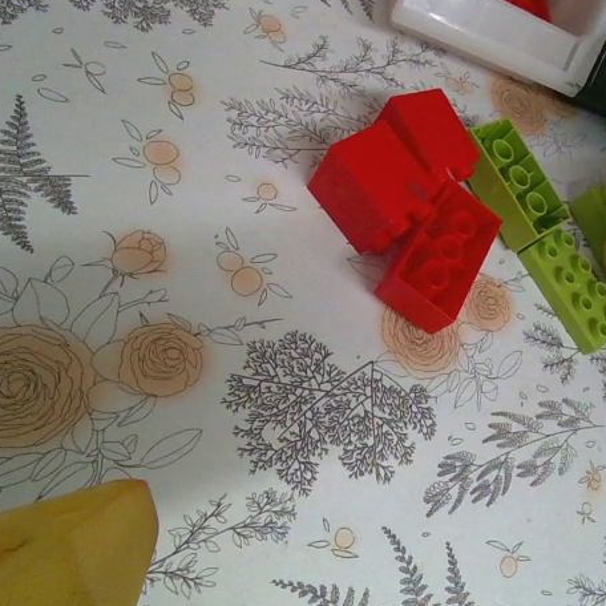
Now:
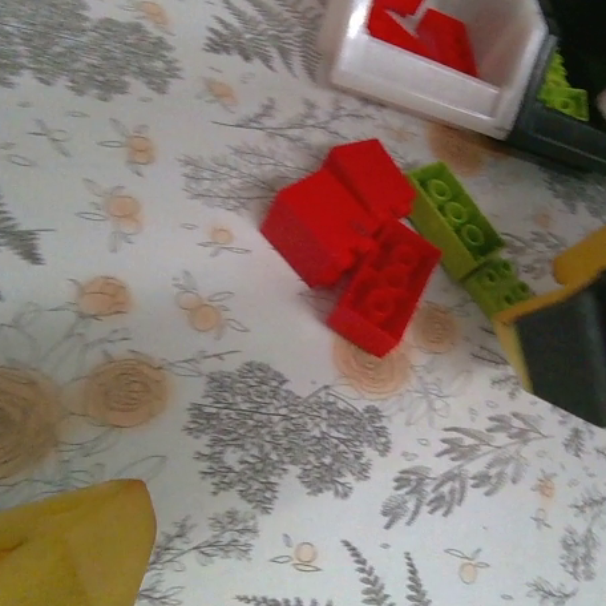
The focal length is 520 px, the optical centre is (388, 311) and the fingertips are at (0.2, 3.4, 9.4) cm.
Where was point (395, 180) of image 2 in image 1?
[459, 138]
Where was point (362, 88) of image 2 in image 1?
[424, 29]
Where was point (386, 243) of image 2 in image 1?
[444, 209]
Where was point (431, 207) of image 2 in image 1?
[493, 170]
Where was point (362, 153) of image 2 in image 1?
[424, 105]
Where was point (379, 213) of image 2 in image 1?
[439, 175]
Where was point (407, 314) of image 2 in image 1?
[464, 289]
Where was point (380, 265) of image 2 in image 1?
[437, 232]
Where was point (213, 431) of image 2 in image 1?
[252, 405]
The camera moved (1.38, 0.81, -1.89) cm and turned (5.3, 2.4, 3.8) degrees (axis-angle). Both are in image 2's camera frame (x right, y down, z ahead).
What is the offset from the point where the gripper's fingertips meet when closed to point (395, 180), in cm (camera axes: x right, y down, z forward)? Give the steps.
In image 1: (459, 138)
Lens distortion: small
With the camera's turn undone = (459, 138) rotated by (-5.3, -2.4, -3.8) degrees = (426, 187)
Parallax in x = 426 - 395 = 31 px
Pixels from centre = 426 - 388 = 38 px
Depth = (focal length × move right - pixels from centre × move ahead) / parallax = (520 × 1.38 - 38 × (-1.89)) / 31 = (717.6 - (-71.82)) / 31 = 789.42 / 31 = 25.5 cm
Right of the camera = (x - centre x) × depth / focal length = (395 - 388) × 25.5 / 520 = 0.3 cm
Down from the camera = (y - centre y) × depth / focal length = (180 - 311) × 25.5 / 520 = -6.4 cm
From the fingertips = (right, down, depth) - fingertips = (0.3, -6.4, 25.5) - (0.2, 3.4, 9.4) = (0.1, -9.8, 16.1) cm
If I closed now, would that point be between the fingertips? no
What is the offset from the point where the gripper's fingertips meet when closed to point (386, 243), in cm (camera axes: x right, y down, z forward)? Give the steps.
In image 1: (444, 209)
Lens distortion: small
With the camera's turn undone = (444, 209) rotated by (-5.3, -2.4, -3.8) degrees = (416, 256)
Parallax in x = 416 - 386 = 30 px
Pixels from centre = 416 - 388 = 28 px
Depth = (focal length × move right - pixels from centre × move ahead) / parallax = (520 × 1.38 - 28 × (-1.89)) / 30 = (717.6 - (-52.92)) / 30 = 770.52 / 30 = 25.7 cm
Right of the camera = (x - centre x) × depth / focal length = (386 - 388) × 25.7 / 520 = -0.1 cm
Down from the camera = (y - centre y) × depth / focal length = (243 - 311) × 25.7 / 520 = -3.4 cm
From the fingertips = (right, down, depth) - fingertips = (-0.1, -3.4, 25.7) - (0.2, 3.4, 9.4) = (-0.3, -6.8, 16.3) cm
If I closed now, would that point be between the fingertips? no
